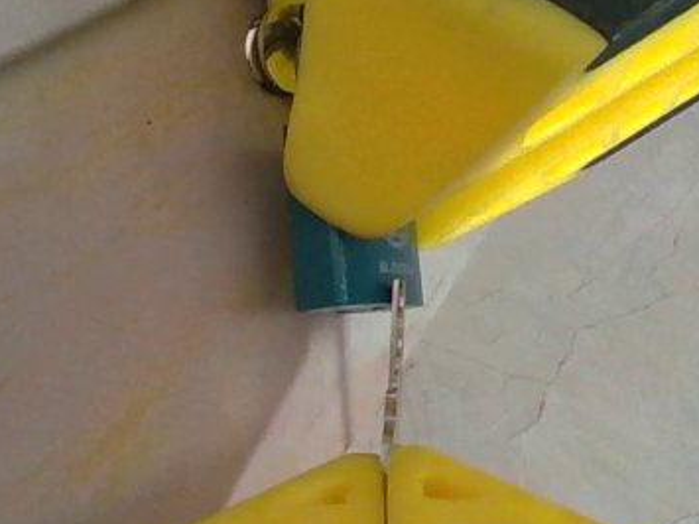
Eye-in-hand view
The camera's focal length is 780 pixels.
(1) Work out how far the surface at (629,241) is from the surface at (579,393).
A) 2.4 centimeters B) 4.9 centimeters C) 1.2 centimeters D) 10.0 centimeters
Solution: D
(2) ok so the surface at (633,67) and the surface at (629,241), which one is further away from the camera in this shot
A) the surface at (629,241) B) the surface at (633,67)
Solution: A
(3) Guess how far the surface at (564,38) is from the lens.
A) 14.8 centimeters B) 7.3 centimeters
Solution: B
(4) I want to know how far the surface at (432,261) is from the surface at (564,38).
A) 15.3 centimeters B) 25.4 centimeters
Solution: B
